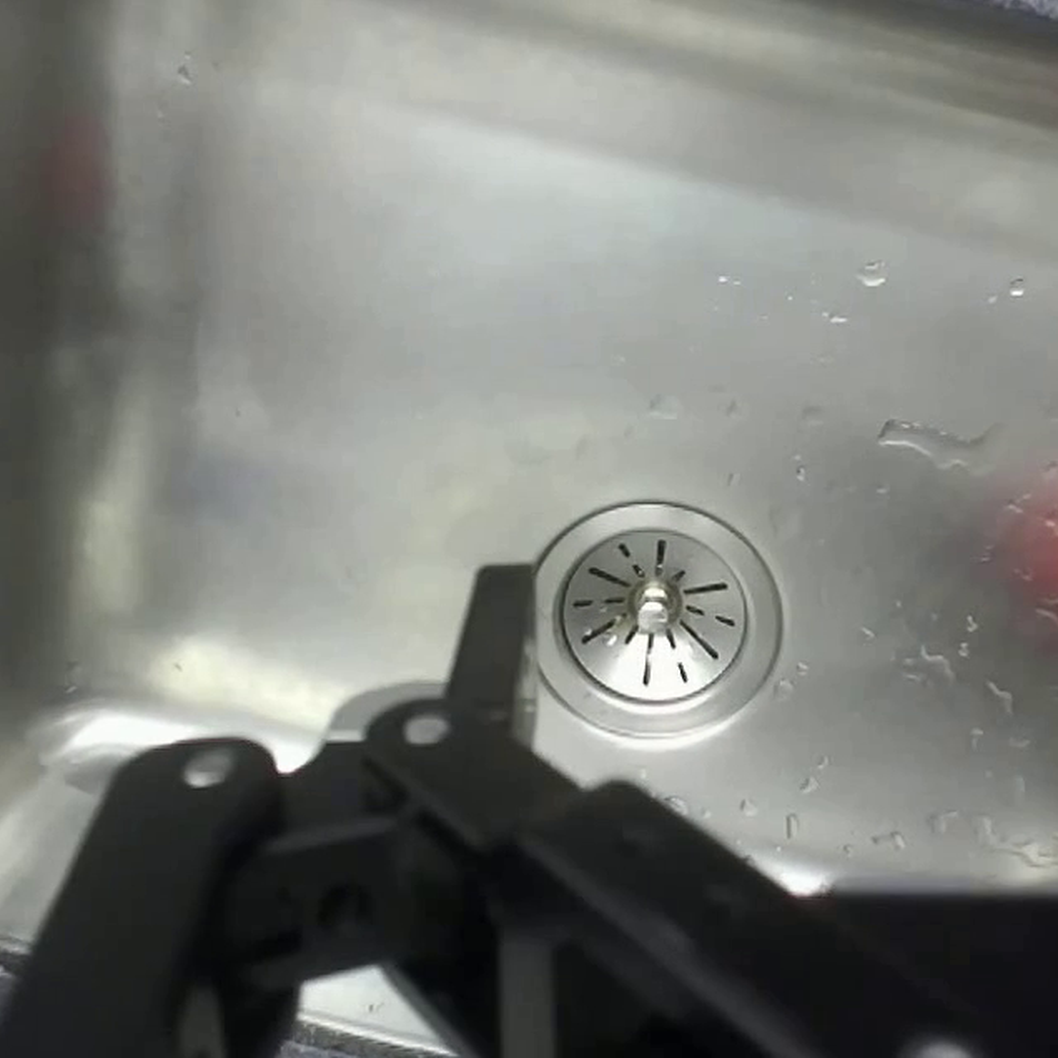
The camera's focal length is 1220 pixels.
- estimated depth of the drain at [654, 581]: 53 cm
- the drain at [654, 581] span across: 10 cm
